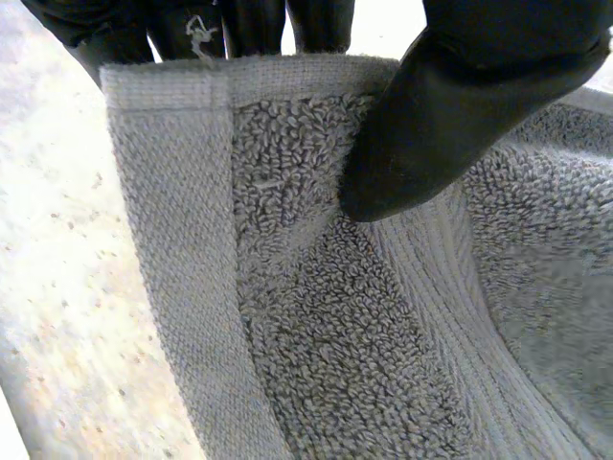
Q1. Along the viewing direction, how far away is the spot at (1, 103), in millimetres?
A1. Its depth is about 986 mm.

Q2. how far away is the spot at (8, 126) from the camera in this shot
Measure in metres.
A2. 0.952 m from the camera.

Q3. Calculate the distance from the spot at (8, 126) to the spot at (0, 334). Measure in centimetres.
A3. Roughly 55.1 cm in a straight line.

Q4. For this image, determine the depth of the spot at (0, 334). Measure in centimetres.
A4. The spot at (0, 334) sits about 72.3 cm away.

